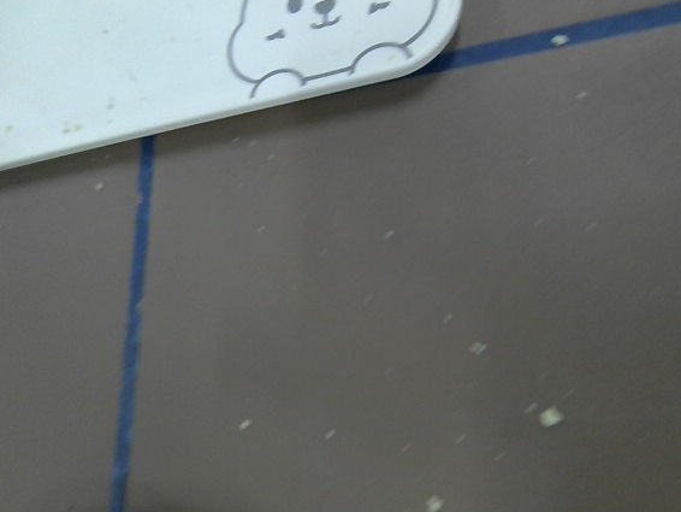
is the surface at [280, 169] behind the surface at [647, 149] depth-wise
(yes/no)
yes
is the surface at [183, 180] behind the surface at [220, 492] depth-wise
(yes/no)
yes
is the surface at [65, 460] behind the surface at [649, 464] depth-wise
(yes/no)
yes
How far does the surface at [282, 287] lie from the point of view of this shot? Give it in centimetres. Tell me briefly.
27.6 centimeters.
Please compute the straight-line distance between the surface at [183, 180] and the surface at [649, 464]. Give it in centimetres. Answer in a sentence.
I get 25.8 centimeters.
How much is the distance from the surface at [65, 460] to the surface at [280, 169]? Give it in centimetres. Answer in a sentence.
It comes to 19.4 centimeters.
